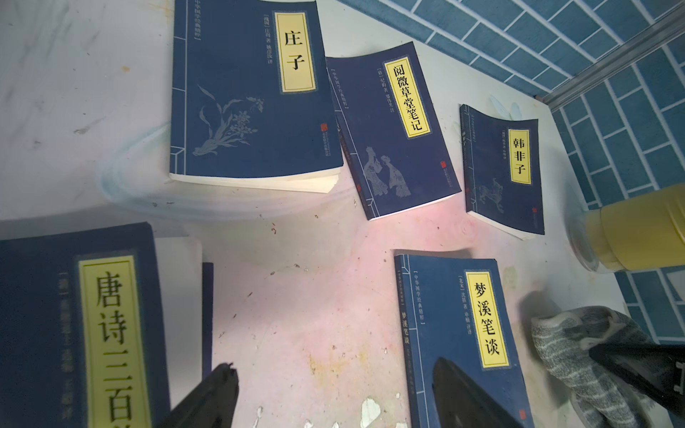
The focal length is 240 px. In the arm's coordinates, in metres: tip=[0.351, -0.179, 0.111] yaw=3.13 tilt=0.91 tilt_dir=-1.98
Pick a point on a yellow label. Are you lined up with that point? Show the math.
Yellow label: pixel (398, 69)
Where the gripper would land, going straight down: (275, 344)
Gap right in the image ≈ 0.115 m
Gap up in the image ≈ 0.281 m
Image right, in the arm's axes = (cos(yaw), sin(yaw)) = (cos(3.13), sin(3.13)) = (-1.000, 0.012)
Image up, in the arm's axes = (-sin(yaw), cos(yaw)) = (-0.012, -1.000)
Move = gap right × image right + gap up × image up = 0.115 × (-1.000, 0.012) + 0.281 × (-0.012, -1.000) = (-0.118, -0.280) m
Target = tip + move = (0.351, -0.179) + (-0.118, -0.280) = (0.233, -0.459) m
Length of the move = √((-0.118)² + (-0.280)²) = 0.304 m
Lined up (within 0.02 m)? 0.304 ≥ 0.02, so no
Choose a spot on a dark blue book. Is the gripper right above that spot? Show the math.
Dark blue book: pixel (503, 184)
Where the gripper would land, going straight down: (275, 344)
Gap right in the image ≈ 0.319 m
Gap up in the image ≈ 0.194 m
Image right, in the arm's axes = (cos(yaw), sin(yaw)) = (cos(3.13), sin(3.13)) = (-1.000, 0.012)
Image up, in the arm's axes = (-sin(yaw), cos(yaw)) = (-0.012, -1.000)
Move = gap right × image right + gap up × image up = 0.319 × (-1.000, 0.012) + 0.194 × (-0.012, -1.000) = (-0.321, -0.190) m
Target = tip + move = (0.351, -0.179) + (-0.321, -0.190) = (0.030, -0.369) m
Length of the move = √((-0.321)² + (-0.190)²) = 0.373 m
Lined up (within 0.02 m)? 0.373 ≥ 0.02, so no
